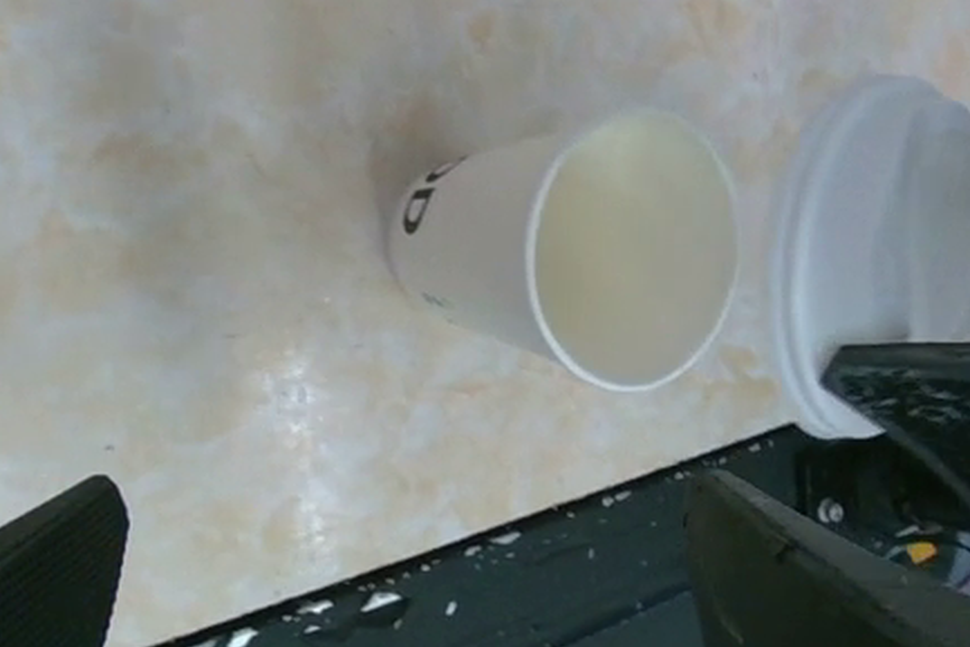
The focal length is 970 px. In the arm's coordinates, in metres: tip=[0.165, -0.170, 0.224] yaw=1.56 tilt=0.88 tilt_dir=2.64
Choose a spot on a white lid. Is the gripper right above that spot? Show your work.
White lid: pixel (885, 224)
Going straight down, the gripper lands at: (93, 361)
Error right in the picture ≈ 0.132 m
Error up in the picture ≈ 0.043 m
Picture right, in the arm's axes = (cos(yaw), sin(yaw)) = (cos(1.56), sin(1.56)) = (0.011, 1.000)
Picture up, in the arm's axes = (-sin(yaw), cos(yaw)) = (-1.000, 0.011)
Move = error right × picture right + error up × picture up = 0.132 × (0.011, 1.000) + 0.043 × (-1.000, 0.011) = (-0.042, 0.132) m
New position = tip + move = (0.165, -0.170) + (-0.042, 0.132) = (0.123, -0.038) m
Distance to move = √((-0.042)² + 0.132²) = 0.139 m
Lined up (within 0.02 m)? 0.139 ≥ 0.02, so no
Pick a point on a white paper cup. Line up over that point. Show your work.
White paper cup: pixel (523, 269)
Going straight down, the gripper lands at: (93, 361)
Error right in the picture ≈ 0.100 m
Error up in the picture ≈ 0.032 m
Picture right, in the arm's axes = (cos(yaw), sin(yaw)) = (cos(1.56), sin(1.56)) = (0.011, 1.000)
Picture up, in the arm's axes = (-sin(yaw), cos(yaw)) = (-1.000, 0.011)
Move = error right × picture right + error up × picture up = 0.100 × (0.011, 1.000) + 0.032 × (-1.000, 0.011) = (-0.031, 0.100) m
New position = tip + move = (0.165, -0.170) + (-0.031, 0.100) = (0.134, -0.070) m
Distance to move = √((-0.031)² + 0.100²) = 0.105 m
Lined up already (within 0.02 m)? 0.105 ≥ 0.02, so no
